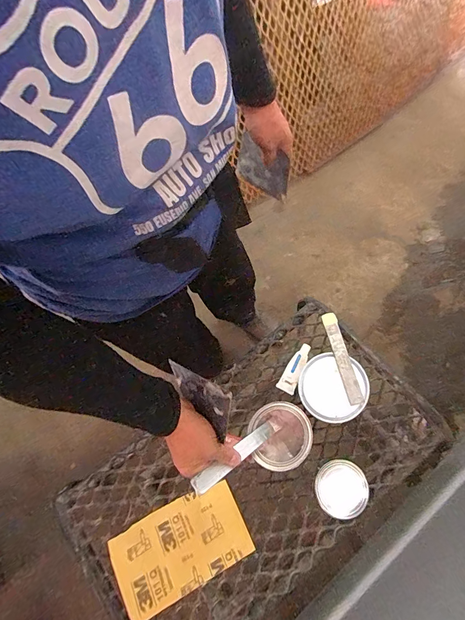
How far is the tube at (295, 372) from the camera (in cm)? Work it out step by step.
Opposite edges: (309, 345), (283, 392)
Real size ≈ 11.0 cm
Size in the image = √((309 − 283)² + (392 − 345)²) = 54 px
Focal length ≈ 340 px
Depth = focal length × real size ÷ size in the image = 340 × 11.0 ÷ 54 = 69.3 cm
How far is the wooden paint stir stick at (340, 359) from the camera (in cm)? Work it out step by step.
Opposite edges: (326, 313), (358, 405)
Real size ≈ 18.1 cm
Size in the image = √((358 − 326)² + (405 − 313)²) = 97 px
Depth = focal length × real size ÷ size in the image = 340 × 18.1 ÷ 97 = 63.4 cm
